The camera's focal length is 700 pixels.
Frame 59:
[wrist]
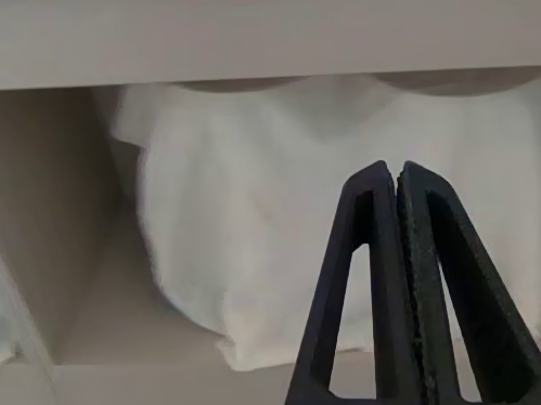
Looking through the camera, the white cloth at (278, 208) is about 80.9 cm away.
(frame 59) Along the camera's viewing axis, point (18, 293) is 82.2 cm out.
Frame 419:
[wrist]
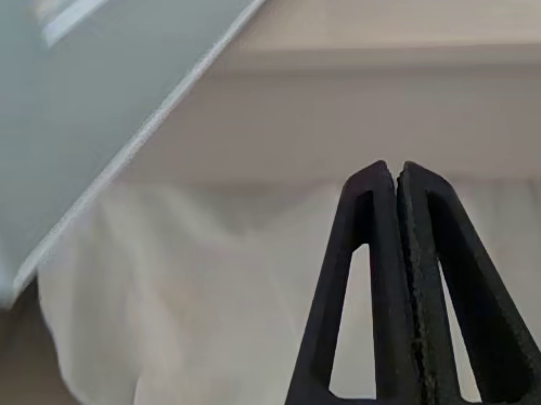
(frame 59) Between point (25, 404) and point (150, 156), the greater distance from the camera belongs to point (25, 404).
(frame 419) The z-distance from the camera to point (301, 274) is 66.3 cm.
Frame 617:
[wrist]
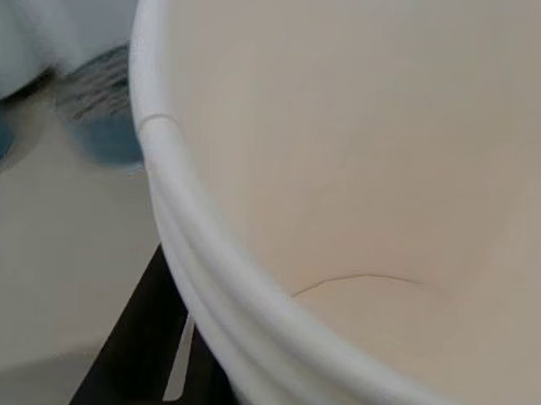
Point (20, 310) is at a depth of 51.1 cm.
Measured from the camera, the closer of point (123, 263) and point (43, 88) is point (123, 263).
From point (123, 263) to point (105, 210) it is 7.0 cm.
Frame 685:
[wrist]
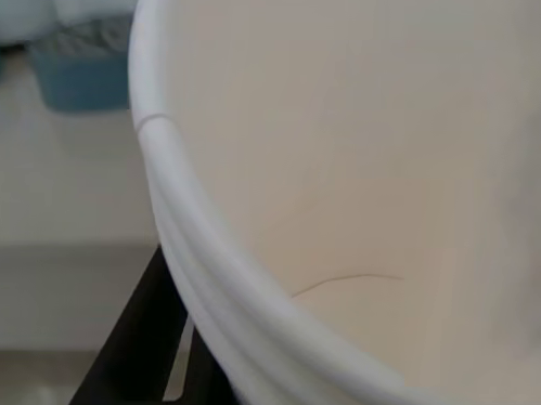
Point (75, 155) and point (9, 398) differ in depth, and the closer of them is point (75, 155).
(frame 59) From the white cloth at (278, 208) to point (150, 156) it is 15.4 cm.
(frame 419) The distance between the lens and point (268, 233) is 64.8 cm.
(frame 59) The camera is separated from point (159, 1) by 57.3 cm.
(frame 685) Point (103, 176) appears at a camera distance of 52.4 cm.
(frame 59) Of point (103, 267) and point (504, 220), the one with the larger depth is point (103, 267).
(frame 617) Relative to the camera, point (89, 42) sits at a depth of 66.7 cm.
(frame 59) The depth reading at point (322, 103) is 75.0 cm.
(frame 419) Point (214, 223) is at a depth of 65.2 cm.
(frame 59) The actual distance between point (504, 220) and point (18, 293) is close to 55.9 cm.
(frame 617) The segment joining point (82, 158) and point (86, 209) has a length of 7.4 cm.
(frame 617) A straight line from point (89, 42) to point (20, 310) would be 27.2 cm long.
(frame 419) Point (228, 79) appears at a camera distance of 43.1 cm.
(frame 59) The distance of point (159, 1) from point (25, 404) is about 61.9 cm.
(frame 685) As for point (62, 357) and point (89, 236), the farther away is point (62, 357).
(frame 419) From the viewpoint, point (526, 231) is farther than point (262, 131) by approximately 17.8 cm.
